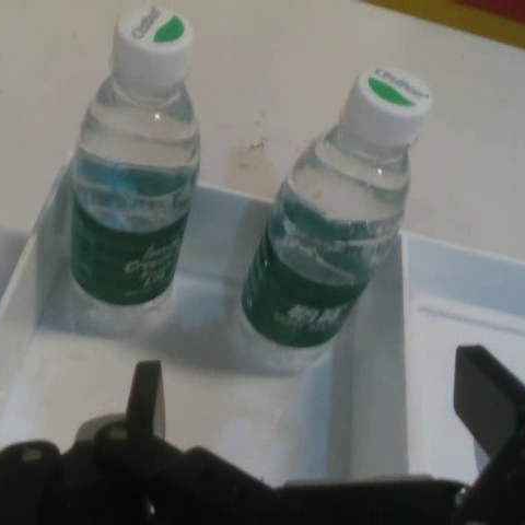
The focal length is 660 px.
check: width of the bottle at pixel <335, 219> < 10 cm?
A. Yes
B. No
A.
